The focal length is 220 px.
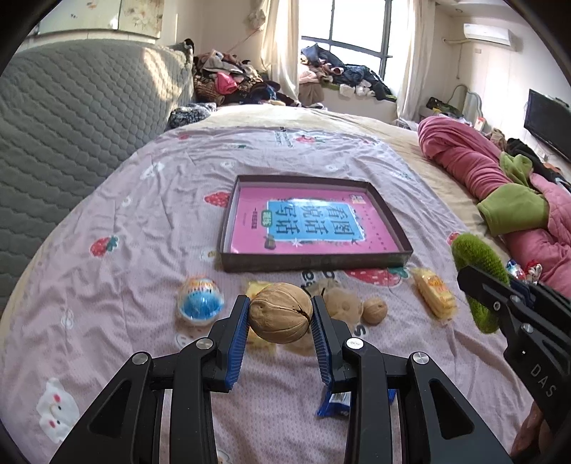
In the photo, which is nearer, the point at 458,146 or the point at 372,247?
the point at 372,247

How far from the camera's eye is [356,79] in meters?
2.105

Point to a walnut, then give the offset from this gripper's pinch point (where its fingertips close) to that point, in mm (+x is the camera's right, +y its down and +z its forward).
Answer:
[280,313], offset (0, -3, -31)

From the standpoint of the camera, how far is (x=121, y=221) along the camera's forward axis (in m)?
0.352

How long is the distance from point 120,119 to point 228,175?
0.599 meters

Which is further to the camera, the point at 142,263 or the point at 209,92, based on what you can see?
the point at 209,92

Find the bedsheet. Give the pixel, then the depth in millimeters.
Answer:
[107, 303], 227 millimeters

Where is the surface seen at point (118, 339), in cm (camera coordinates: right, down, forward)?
(-19.9, 11.5, 19.4)

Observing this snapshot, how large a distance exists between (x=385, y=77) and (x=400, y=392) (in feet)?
12.748

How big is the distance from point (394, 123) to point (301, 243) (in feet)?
9.533

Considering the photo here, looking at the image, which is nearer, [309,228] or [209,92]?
[309,228]

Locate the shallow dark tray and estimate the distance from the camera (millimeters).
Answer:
(314, 262), 310 millimeters

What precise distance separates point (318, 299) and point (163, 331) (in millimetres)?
201

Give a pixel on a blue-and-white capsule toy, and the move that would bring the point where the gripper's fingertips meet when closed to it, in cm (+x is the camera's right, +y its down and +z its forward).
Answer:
(201, 300), offset (-8.3, 2.2, 8.0)

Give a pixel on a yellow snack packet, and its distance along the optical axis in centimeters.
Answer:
[434, 293], 25.4 centimeters

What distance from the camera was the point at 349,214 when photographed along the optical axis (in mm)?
422

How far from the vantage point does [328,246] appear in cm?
35.2

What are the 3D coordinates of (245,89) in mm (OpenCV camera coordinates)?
(-302, -1269, 1463)

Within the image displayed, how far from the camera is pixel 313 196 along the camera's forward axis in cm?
45.6

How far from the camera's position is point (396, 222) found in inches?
14.52

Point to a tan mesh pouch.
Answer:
(344, 303)

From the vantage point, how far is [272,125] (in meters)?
0.935

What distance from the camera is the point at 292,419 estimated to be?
0.534 feet
